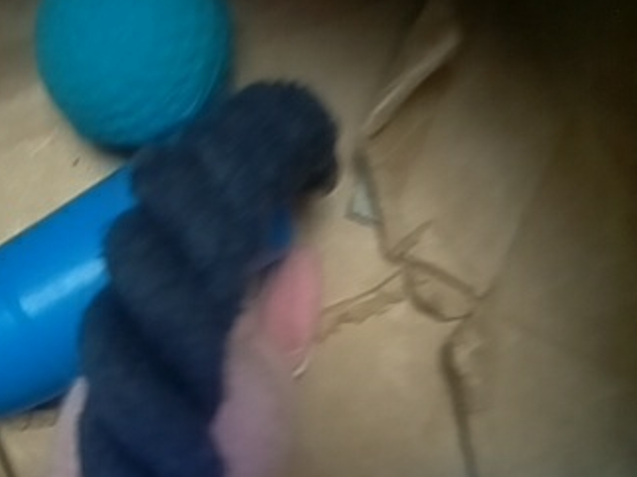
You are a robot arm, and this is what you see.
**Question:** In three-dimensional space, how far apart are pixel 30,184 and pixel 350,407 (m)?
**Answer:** 0.091 m

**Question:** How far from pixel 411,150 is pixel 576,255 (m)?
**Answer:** 0.045 m

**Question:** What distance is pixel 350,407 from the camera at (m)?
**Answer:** 0.151 m

